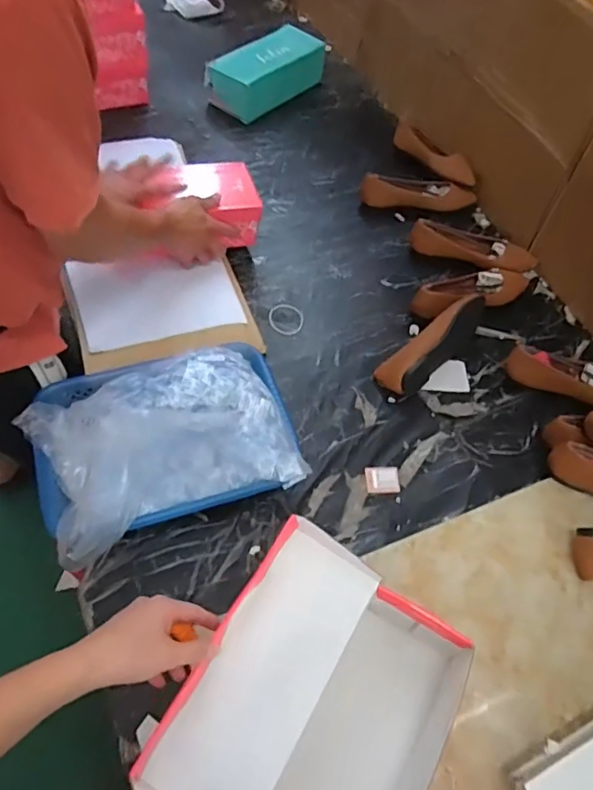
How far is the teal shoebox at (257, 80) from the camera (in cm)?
132.2
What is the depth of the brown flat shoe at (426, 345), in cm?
92.5
